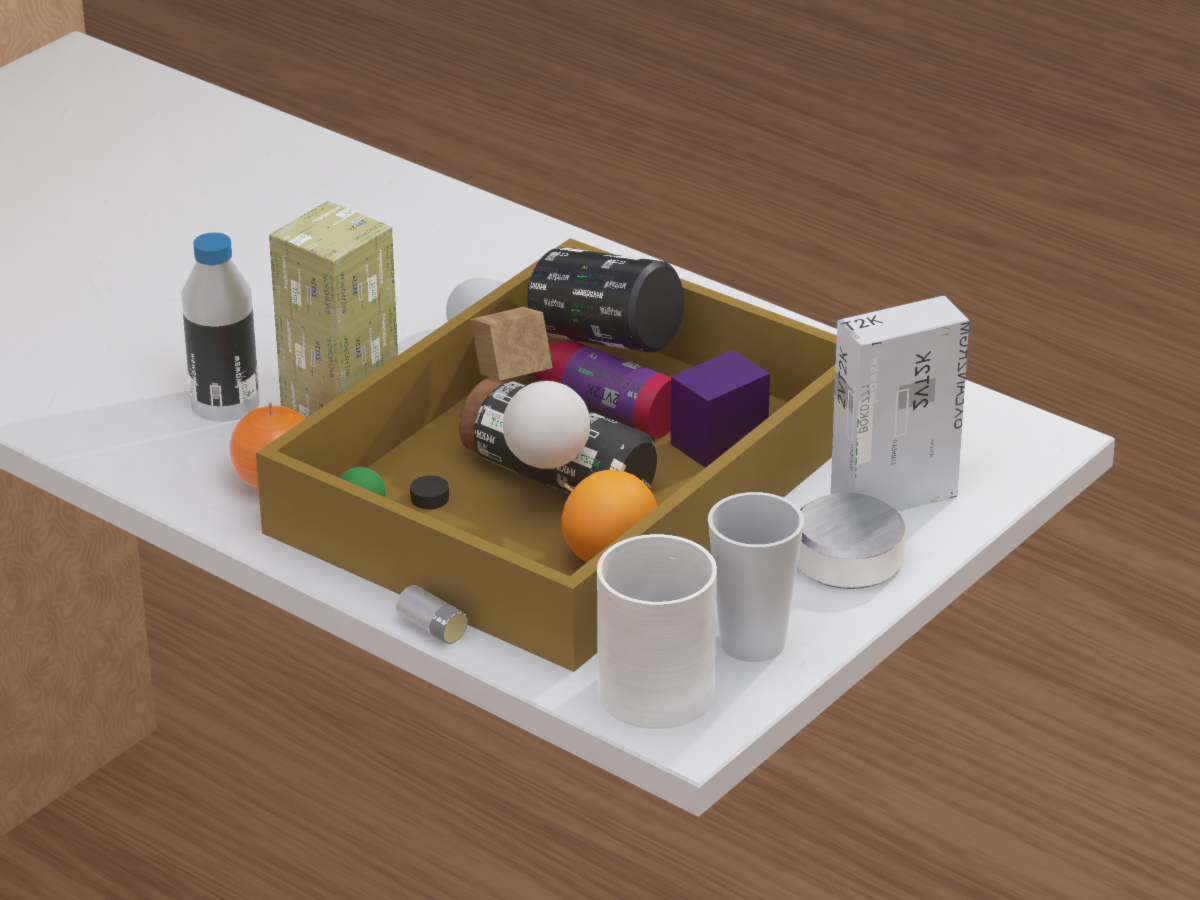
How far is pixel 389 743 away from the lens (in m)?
3.741

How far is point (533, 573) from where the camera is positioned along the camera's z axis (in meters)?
2.371

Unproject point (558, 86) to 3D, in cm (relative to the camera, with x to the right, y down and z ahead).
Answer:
(-6.4, -56.1, 507.9)

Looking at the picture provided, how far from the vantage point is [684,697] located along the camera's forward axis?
2329 mm

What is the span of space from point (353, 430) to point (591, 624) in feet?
0.984

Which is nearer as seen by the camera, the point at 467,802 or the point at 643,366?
the point at 643,366

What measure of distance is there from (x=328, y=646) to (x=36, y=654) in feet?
1.469

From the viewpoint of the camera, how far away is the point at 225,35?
5231 mm

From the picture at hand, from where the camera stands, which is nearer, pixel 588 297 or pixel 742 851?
pixel 588 297

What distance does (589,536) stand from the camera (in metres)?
2.454

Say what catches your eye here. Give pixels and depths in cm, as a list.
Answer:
- box [331,303]: 254.1 cm
- battery [431,614]: 241.6 cm

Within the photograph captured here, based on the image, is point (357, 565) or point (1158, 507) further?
point (1158, 507)

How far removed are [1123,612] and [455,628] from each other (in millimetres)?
1691

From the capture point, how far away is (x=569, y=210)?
4.757m

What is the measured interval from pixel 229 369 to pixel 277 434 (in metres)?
0.119

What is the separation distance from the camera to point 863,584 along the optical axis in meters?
2.471

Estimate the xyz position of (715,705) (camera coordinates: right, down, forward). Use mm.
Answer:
(83, 183, 2361)

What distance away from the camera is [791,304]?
14.883 ft
